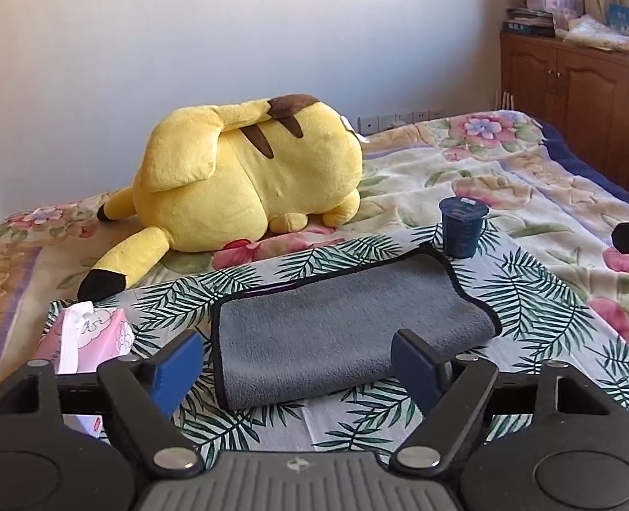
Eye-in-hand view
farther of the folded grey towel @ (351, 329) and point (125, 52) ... point (125, 52)
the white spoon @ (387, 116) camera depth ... no white spoon in this image
